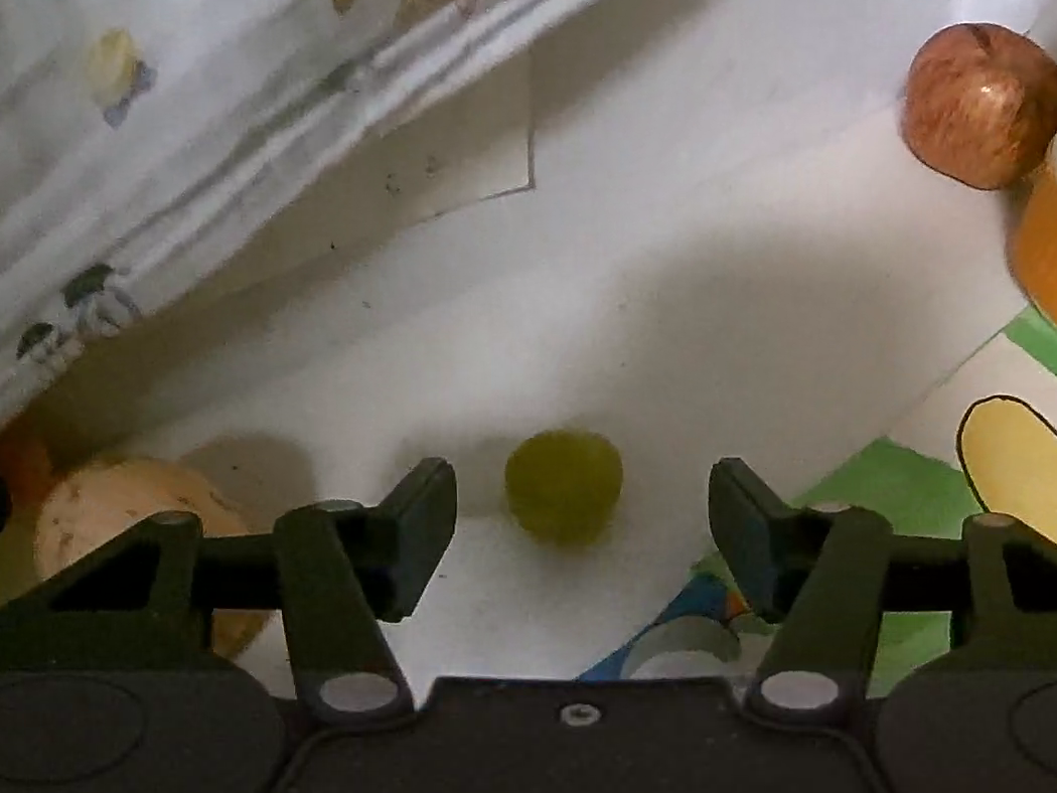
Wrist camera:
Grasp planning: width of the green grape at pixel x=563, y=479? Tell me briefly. The green grape at pixel x=563, y=479: about 26 millimetres.
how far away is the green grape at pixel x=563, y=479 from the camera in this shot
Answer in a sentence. It's roughly 162 millimetres from the lens.
